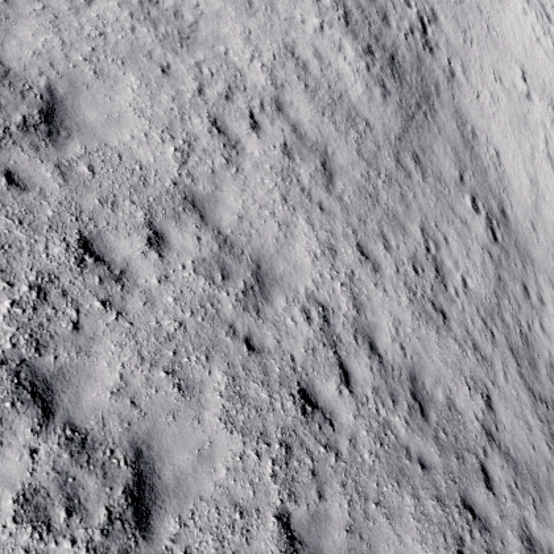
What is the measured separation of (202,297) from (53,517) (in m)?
3.62

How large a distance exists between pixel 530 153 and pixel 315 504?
19072 mm

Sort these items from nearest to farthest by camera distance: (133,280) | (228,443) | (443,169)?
(228,443) → (133,280) → (443,169)

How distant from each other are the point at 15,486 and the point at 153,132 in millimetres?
6126

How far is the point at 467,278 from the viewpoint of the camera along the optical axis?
1199 centimetres

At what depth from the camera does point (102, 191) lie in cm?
701

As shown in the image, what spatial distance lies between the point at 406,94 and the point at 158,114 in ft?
30.8

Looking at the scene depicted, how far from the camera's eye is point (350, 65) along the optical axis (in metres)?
13.3

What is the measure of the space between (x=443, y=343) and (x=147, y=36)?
9.17m

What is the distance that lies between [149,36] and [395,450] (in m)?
9.46

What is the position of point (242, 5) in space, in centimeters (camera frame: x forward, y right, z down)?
(1152, -83, -659)

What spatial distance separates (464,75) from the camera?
18036 mm

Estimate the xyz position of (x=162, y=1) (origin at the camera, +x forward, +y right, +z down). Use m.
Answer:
(10.04, -2.41, -5.77)

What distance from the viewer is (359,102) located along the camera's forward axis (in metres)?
12.7

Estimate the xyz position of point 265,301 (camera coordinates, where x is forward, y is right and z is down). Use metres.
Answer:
(7.64, -0.19, 0.48)

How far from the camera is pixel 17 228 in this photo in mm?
5997

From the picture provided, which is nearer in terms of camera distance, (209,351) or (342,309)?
(209,351)

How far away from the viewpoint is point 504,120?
18763mm

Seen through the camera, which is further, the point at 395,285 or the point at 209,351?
the point at 395,285

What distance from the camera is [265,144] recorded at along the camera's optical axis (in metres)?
9.75

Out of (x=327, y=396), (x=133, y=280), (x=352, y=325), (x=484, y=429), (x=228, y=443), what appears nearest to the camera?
(x=228, y=443)

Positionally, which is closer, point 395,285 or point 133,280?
point 133,280

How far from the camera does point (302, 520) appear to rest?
5.85 meters
